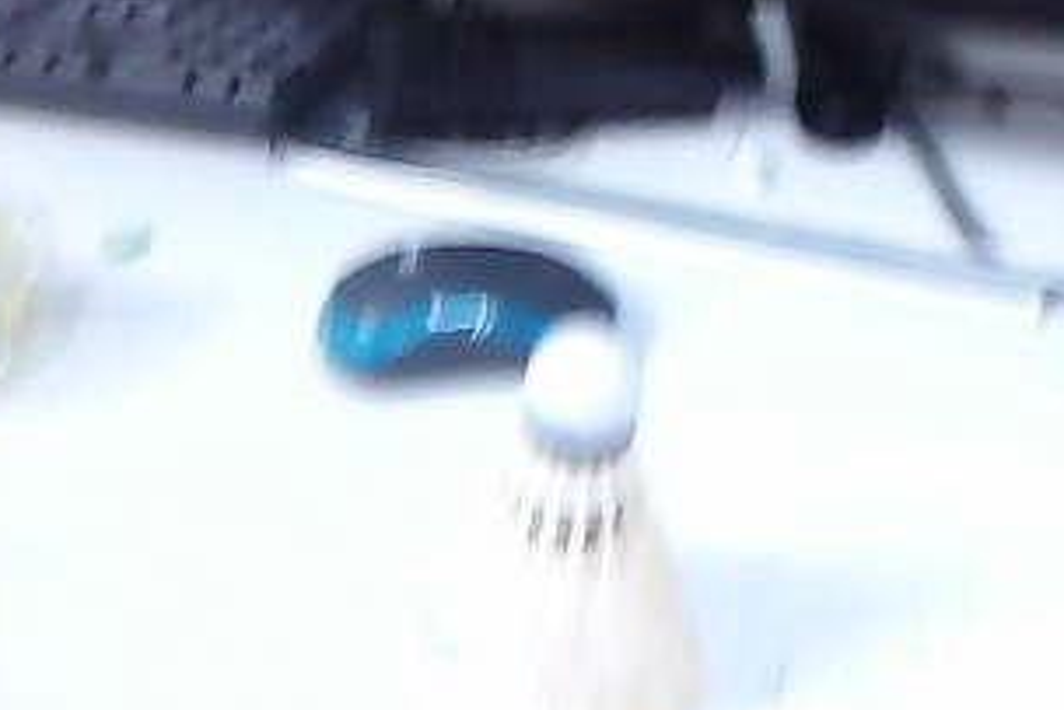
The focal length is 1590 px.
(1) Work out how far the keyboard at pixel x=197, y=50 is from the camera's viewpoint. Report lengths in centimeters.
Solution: I'd say 67 cm.
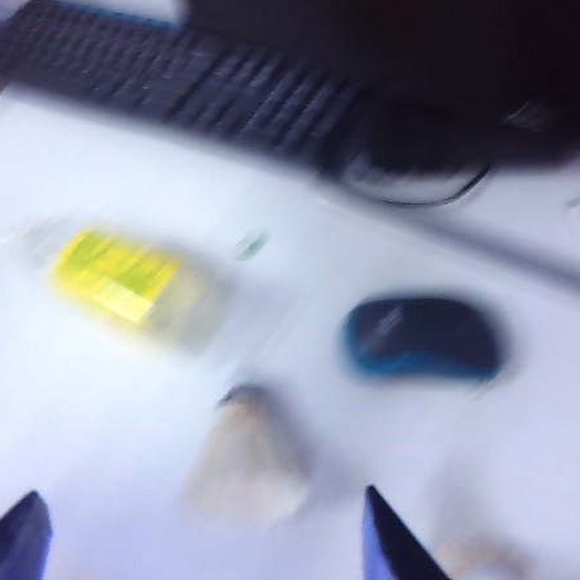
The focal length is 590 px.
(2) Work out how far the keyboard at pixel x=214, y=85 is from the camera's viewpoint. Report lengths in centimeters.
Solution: I'd say 52 cm.
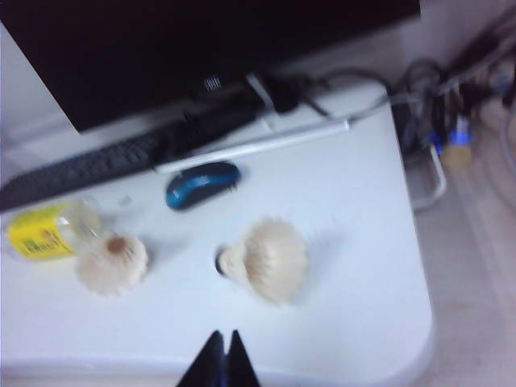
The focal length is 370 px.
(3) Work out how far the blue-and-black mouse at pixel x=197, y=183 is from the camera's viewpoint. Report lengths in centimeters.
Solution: I'd say 43 cm.
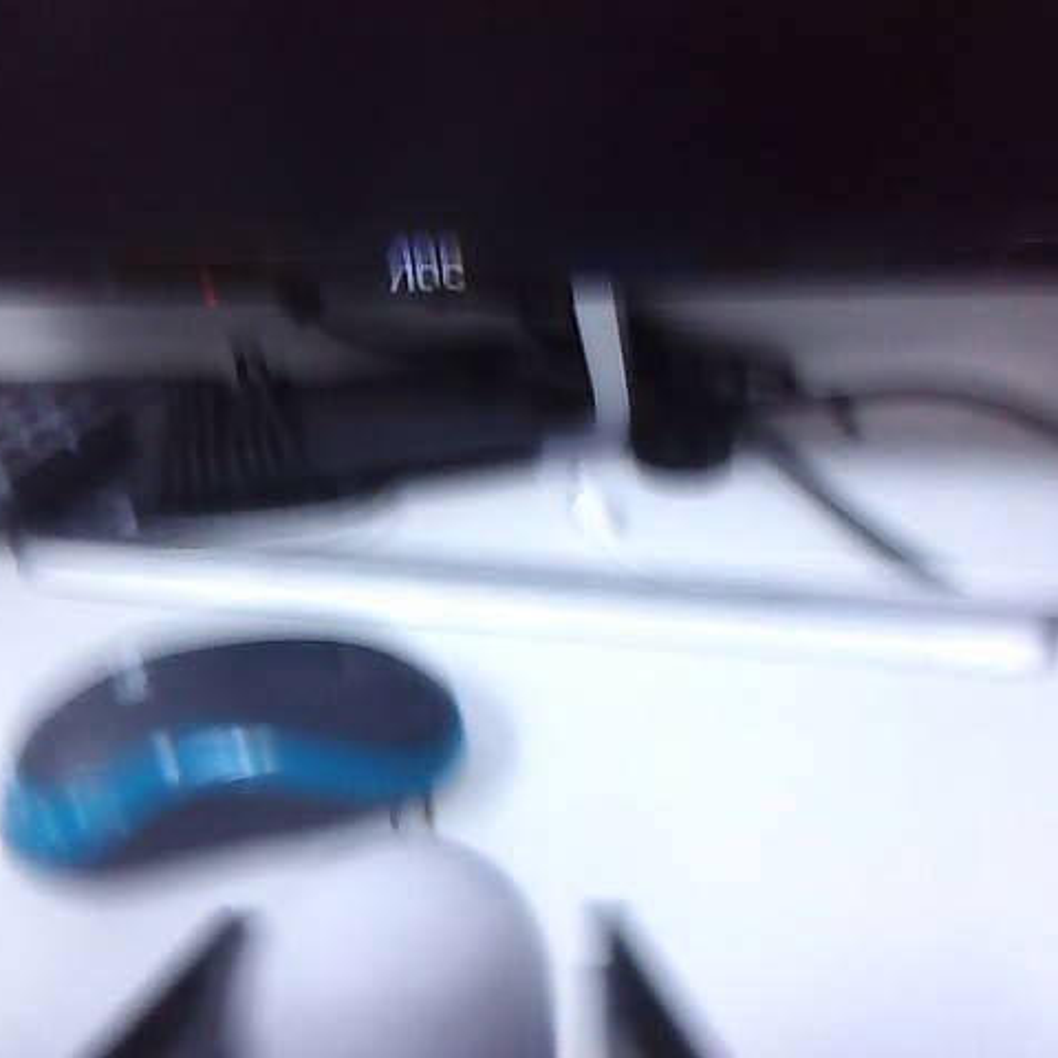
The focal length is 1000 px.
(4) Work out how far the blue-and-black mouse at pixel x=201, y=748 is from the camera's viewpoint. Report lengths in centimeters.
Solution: I'd say 20 cm.
